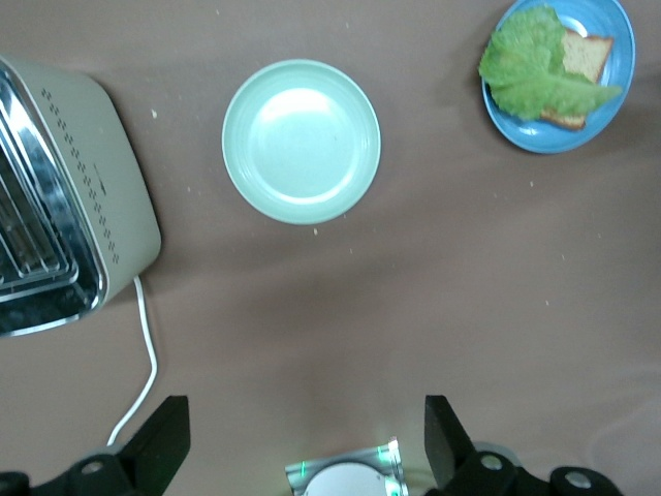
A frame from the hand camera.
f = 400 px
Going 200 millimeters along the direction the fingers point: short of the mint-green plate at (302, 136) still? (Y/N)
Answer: Y
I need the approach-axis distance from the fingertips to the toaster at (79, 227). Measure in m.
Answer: The toaster at (79, 227) is 0.202 meters ahead.
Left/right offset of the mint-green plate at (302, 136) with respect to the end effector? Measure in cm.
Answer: For the mint-green plate at (302, 136): 3.2 centimeters to the left.
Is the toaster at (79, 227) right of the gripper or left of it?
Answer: Left, no doubt.
